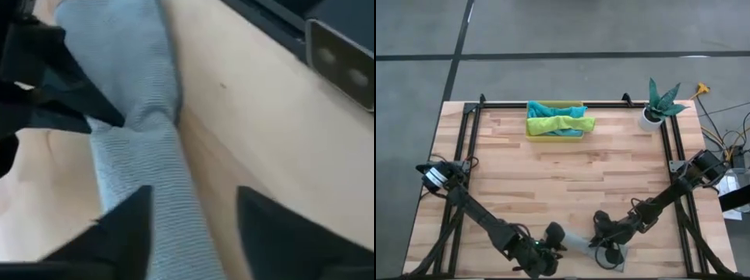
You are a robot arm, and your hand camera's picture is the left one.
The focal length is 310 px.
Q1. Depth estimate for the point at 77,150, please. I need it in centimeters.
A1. 26.7 centimeters

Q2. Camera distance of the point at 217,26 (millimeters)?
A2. 245 millimeters

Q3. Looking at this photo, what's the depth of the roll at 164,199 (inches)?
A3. 7.0 inches

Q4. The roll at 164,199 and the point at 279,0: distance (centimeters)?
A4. 16.2 centimeters

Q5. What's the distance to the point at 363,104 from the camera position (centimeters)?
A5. 16.0 centimeters

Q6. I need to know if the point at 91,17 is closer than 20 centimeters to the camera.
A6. nope

